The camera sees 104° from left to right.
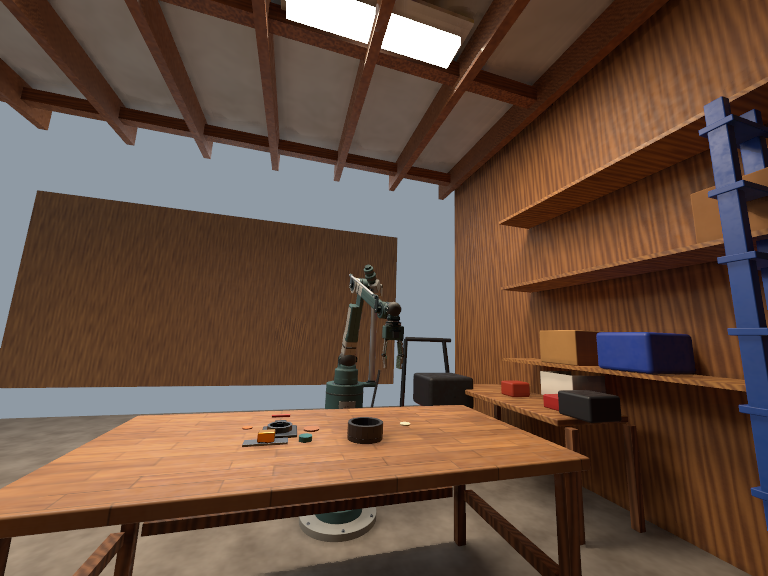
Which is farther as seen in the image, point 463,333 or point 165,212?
point 165,212

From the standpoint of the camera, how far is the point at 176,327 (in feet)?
23.974

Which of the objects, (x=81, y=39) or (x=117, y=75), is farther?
(x=117, y=75)

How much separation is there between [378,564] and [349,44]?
410.0cm

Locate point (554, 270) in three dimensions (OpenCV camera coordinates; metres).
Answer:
(1.876, -0.193, 3.332)

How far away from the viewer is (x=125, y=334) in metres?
6.996

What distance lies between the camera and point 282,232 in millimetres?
8353

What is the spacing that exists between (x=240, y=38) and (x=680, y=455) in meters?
5.309

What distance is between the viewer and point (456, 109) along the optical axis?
401.0 cm

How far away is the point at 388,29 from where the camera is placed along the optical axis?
2778 mm

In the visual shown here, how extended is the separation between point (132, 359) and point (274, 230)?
4460mm

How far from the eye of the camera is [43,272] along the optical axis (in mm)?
6728

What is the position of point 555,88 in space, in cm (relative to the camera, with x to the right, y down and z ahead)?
(182.5, -212.3, 322.3)

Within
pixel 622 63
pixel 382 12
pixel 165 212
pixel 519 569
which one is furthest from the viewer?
pixel 165 212

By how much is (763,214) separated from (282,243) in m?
8.286

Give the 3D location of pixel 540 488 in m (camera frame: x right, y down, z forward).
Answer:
(1.428, 1.830, 2.765)

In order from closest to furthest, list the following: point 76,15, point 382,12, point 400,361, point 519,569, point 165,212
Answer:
1. point 400,361
2. point 519,569
3. point 382,12
4. point 76,15
5. point 165,212

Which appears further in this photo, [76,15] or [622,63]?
[76,15]

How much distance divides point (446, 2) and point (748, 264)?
119.11 inches

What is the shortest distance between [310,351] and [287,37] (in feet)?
22.105

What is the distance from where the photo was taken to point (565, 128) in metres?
3.340

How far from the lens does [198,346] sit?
24.222 feet

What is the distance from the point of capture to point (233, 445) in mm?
1258
